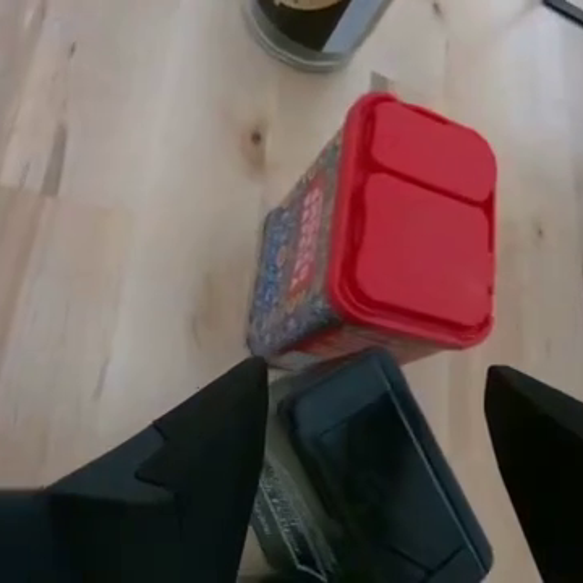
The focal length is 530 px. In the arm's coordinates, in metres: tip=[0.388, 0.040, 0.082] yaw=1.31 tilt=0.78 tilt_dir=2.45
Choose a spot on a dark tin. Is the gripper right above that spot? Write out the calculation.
Dark tin: at (370, 463)
Going straight down, the gripper lands at: (363, 391)
Offset right in the picture ≈ 0.001 m
Offset up in the picture ≈ -0.015 m
Picture right, in the arm's axes = (cos(yaw), sin(yaw)) = (cos(1.31), sin(1.31)) = (0.258, 0.966)
Picture up, in the arm's axes = (-sin(yaw), cos(yaw)) = (-0.966, 0.258)
Move = offset right * picture right + offset up * picture up = 0.001 * (0.258, 0.966) + (-0.015) * (-0.966, 0.258) = (0.015, -0.003) m
New position = tip + move = (0.388, 0.040) + (0.015, -0.003) = (0.403, 0.037) m
Length of the move = sqrt(0.015^2 + (-0.003)^2) = 0.015 m
Lined up (within 0.02 m)? 0.015 < 0.02, so yes
